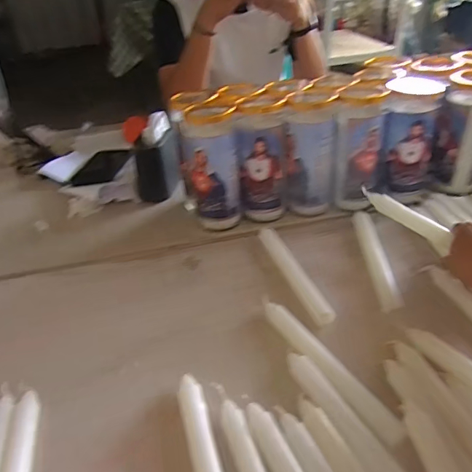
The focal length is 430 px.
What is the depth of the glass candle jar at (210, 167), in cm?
64.5
